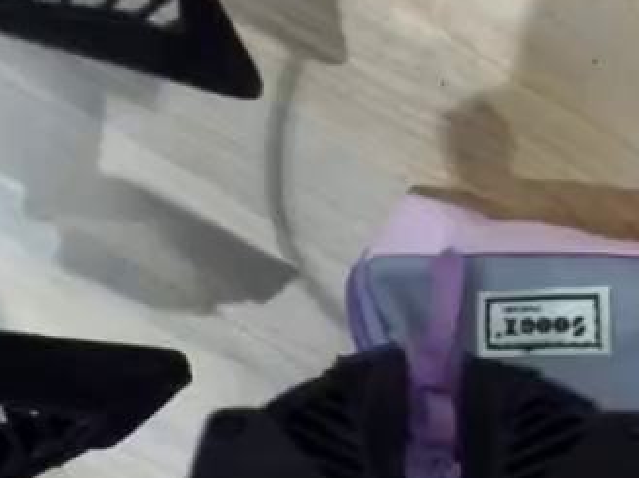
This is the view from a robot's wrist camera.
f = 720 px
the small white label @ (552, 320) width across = 19 millimetres.
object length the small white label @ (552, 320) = 40 millimetres.
